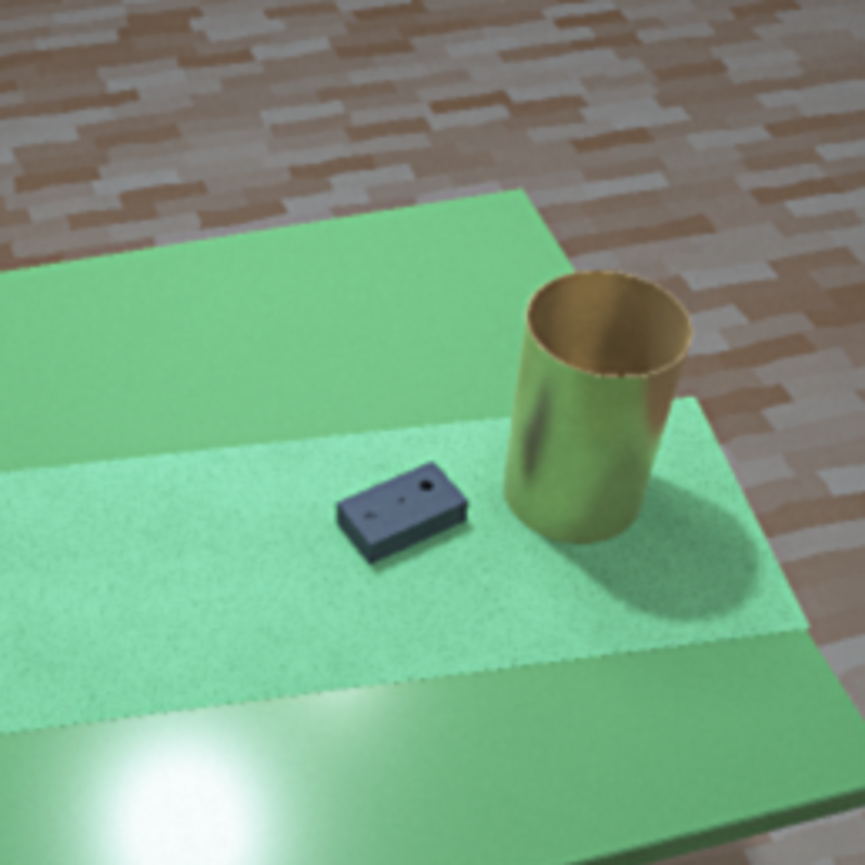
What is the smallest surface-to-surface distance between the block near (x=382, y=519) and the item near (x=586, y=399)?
3.6 centimeters.
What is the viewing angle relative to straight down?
46°.
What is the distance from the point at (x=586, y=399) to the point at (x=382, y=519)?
18.4 centimeters.
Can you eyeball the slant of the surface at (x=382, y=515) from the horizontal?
1°.
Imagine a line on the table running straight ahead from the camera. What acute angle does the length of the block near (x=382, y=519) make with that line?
52°.
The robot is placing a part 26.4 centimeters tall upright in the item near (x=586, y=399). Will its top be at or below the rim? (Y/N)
N.
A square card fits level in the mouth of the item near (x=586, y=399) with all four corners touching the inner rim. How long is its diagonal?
11.3 centimeters.
